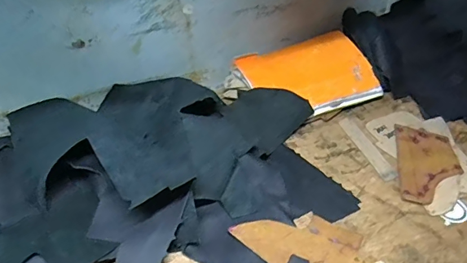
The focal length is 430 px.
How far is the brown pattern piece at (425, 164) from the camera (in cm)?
54.7
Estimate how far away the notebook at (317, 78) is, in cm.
65.0
